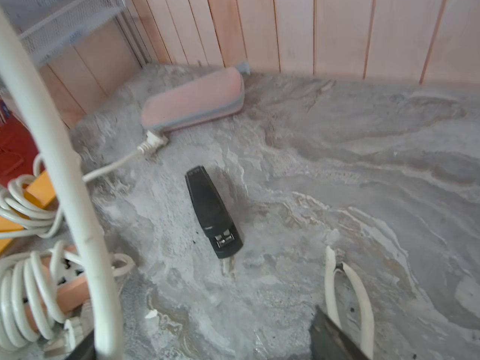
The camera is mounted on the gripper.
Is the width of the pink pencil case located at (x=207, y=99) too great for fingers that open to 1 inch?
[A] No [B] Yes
[B]
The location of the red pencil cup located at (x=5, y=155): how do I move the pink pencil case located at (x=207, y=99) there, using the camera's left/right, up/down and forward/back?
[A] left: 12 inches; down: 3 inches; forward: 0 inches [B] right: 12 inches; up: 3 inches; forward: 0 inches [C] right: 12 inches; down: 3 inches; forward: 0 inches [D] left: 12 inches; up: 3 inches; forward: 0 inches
[A]
